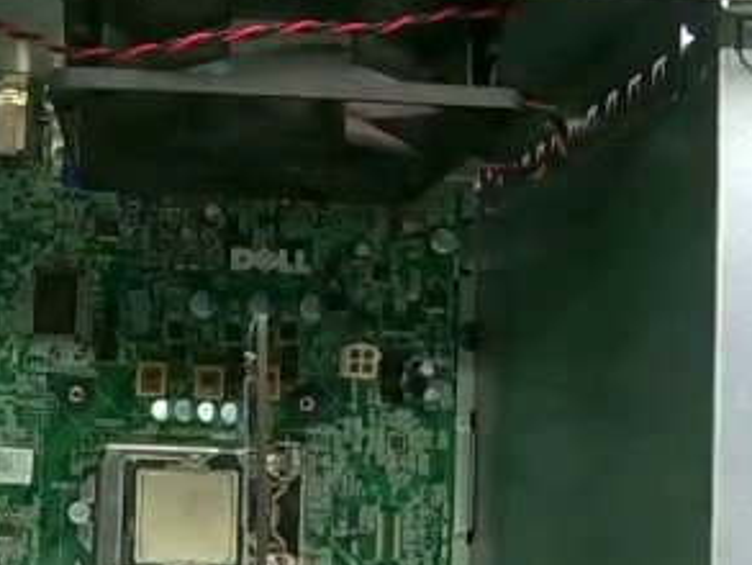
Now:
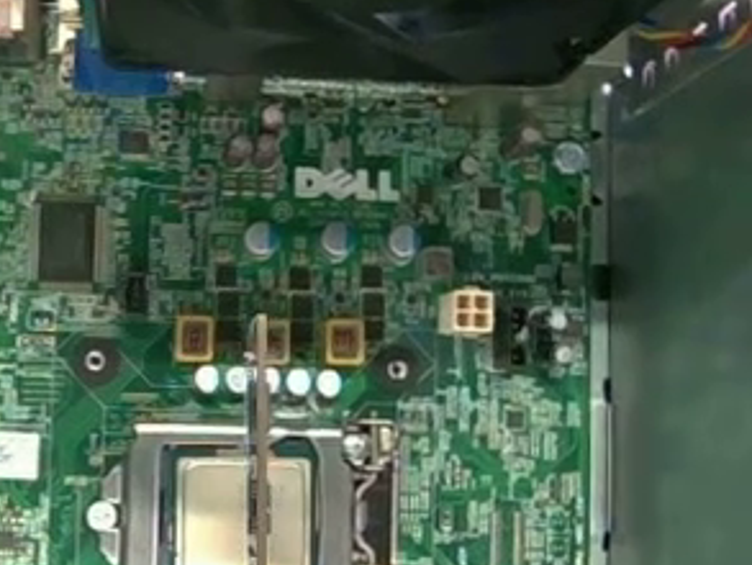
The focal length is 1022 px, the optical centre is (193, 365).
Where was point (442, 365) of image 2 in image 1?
[341, 401]
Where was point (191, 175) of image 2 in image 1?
[151, 253]
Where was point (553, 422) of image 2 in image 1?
[426, 445]
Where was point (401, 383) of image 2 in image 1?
[309, 414]
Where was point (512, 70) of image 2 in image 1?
[375, 196]
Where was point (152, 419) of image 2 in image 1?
[119, 440]
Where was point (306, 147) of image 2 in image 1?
[240, 232]
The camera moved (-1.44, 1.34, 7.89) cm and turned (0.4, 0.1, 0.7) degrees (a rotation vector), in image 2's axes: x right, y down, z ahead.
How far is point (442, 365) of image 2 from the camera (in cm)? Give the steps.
Same point in image 1: (341, 401)
Lens distortion: small
Without the rotation = (341, 401) rotated by (-0.4, -0.1, -0.7) degrees = (340, 406)
Disparity in x = 340 − 442 = -102 px
Pixels from centre = 340 − 193 = 147 px
Depth = (focal length × move right − pixels from centre × move ahead) / disparity = (1022 × (-1.44) − 147 × 7.89) / (-102) = (-1471.68 − 1159.83) / (-102) = -2631.51 / (-102) = 25.8 cm
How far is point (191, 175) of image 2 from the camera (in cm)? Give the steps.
Same point in image 1: (151, 253)
Lens distortion: small
Without the rotation = (151, 253) rotated by (-0.4, -0.1, -0.7) degrees = (148, 261)
Disparity in y = 261 − 175 = 86 px
Pixels from centre = 261 − 365 = -104 px
Depth = (focal length × move down − pixels from centre × move ahead) / disparity = (1022 × 1.34 − (-104) × 7.89) / 86 = (1369.48 − (-820.56)) / 86 = 2190.04 / 86 = 25.5 cm
